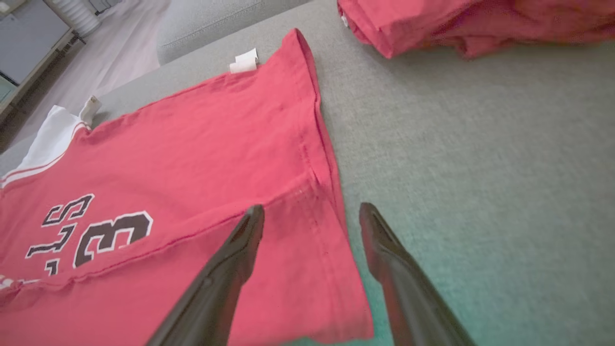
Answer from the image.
Q1. How far from the camera would you say the spot at pixel x=96, y=161 is? In mm, please.
A1. 240

Q2. How far from the camera would you say the spot at pixel x=371, y=242 is? In mm, please.
A2. 84

Q3. How far from the camera would you say the spot at pixel x=352, y=53 is? In mm, please.
A3. 205

Q4. How far from the camera would you say the spot at pixel x=397, y=319 is? In mm, please.
A4. 67

